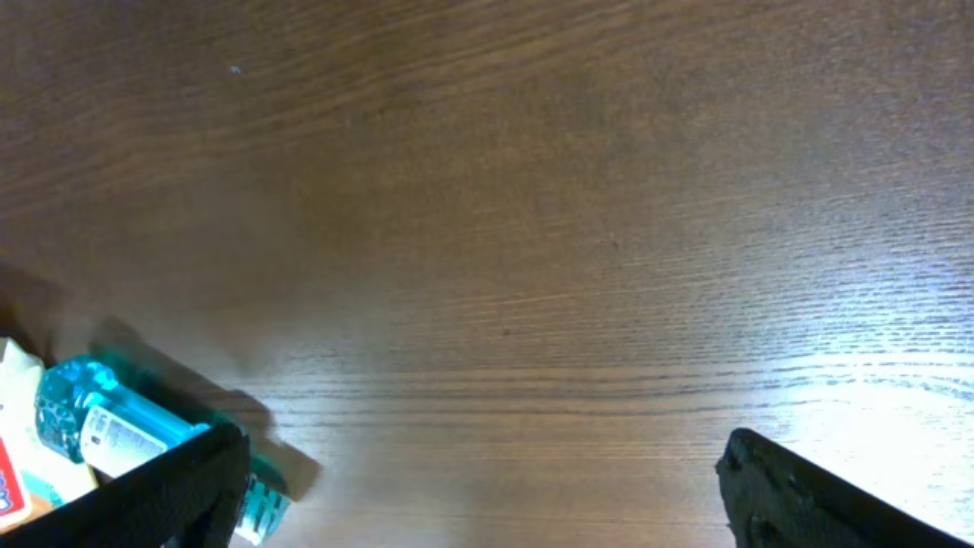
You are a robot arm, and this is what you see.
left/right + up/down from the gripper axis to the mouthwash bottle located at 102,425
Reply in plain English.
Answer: In the end effector's frame, pointing the fingers straight at the mouthwash bottle located at 102,425 calls for a shift of 24.2 cm to the left and 14.6 cm down.
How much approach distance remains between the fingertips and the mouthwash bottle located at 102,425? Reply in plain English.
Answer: Roughly 16.8 cm.
